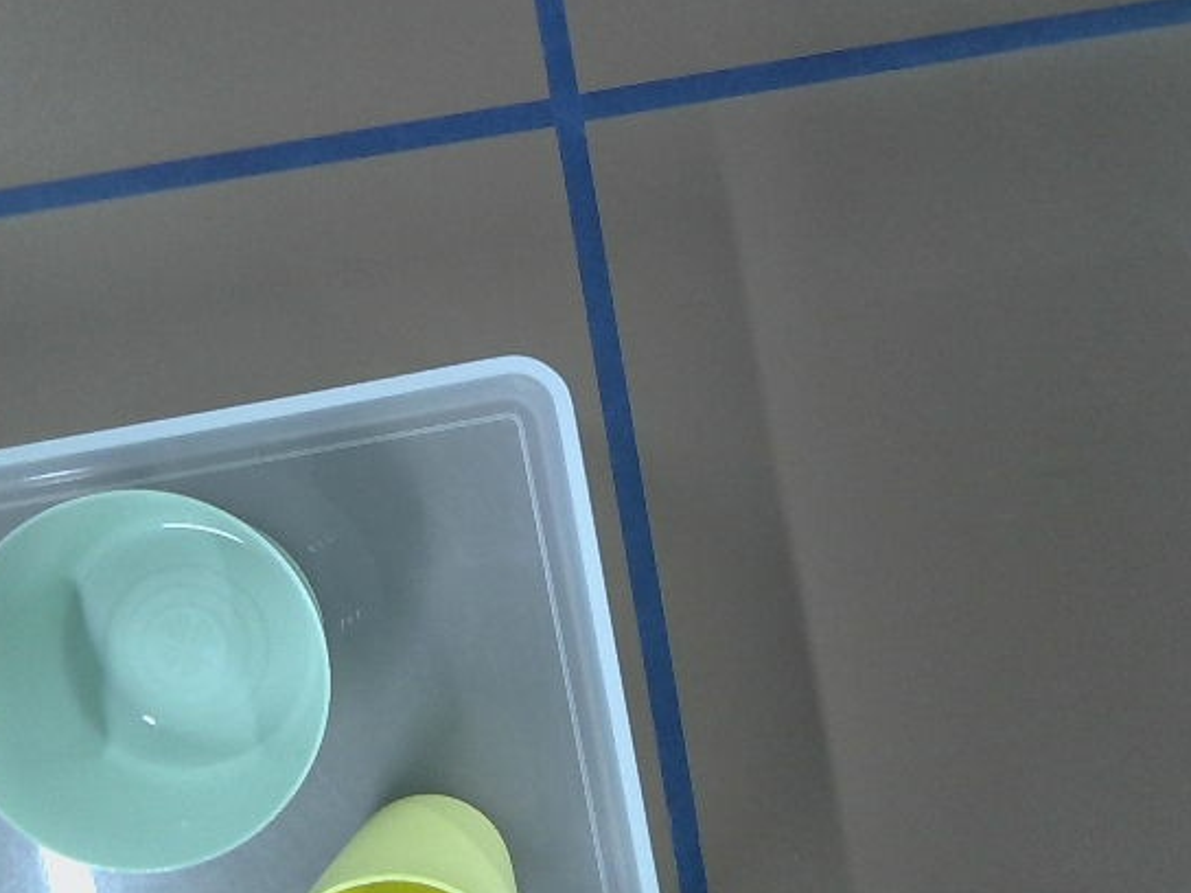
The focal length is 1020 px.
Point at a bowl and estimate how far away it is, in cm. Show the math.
Pixel: (134, 679)
Edges: (135, 491), (135, 872)
Size in the image = 872 - 491 = 381 px
Actual size ≈ 12.0 cm
Distance from the camera = focal length × actual size / size in the image = 1020 × 12.0 / 381 = 32.1 cm
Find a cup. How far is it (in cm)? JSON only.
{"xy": [406, 876], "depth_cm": 28.1}
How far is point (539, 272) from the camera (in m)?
0.351
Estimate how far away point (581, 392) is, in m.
0.352
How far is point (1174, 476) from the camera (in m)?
0.352
